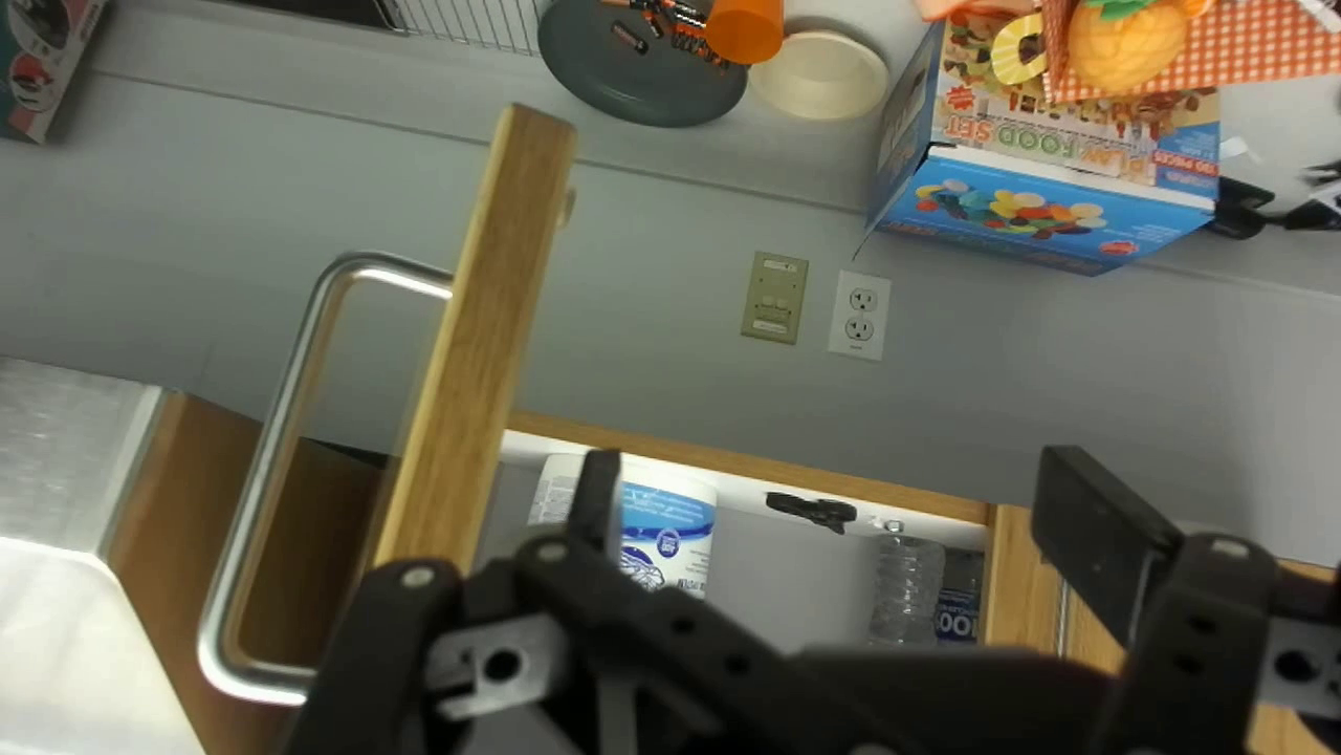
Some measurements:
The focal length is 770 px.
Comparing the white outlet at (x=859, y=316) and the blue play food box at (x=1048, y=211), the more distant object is the white outlet.
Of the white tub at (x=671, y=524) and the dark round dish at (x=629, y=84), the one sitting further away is the dark round dish.
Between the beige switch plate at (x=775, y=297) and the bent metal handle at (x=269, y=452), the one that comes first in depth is the bent metal handle.
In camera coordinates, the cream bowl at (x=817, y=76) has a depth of 92 centimeters.
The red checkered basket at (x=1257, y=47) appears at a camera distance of 66 centimeters.
